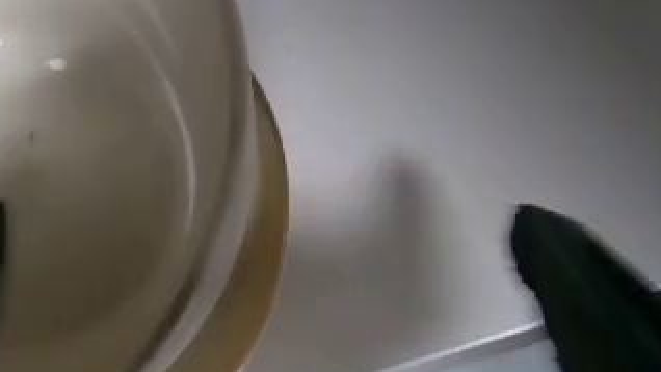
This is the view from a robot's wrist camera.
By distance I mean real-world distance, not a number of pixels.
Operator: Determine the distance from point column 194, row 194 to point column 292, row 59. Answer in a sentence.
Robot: Measured point to point, point column 194, row 194 and point column 292, row 59 are 3 inches apart.
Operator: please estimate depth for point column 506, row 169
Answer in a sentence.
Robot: Looking through the camera, point column 506, row 169 is about 7 inches away.
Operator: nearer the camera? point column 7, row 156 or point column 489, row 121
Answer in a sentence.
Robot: Of point column 7, row 156 and point column 489, row 121, the lower depth value goes to point column 7, row 156.
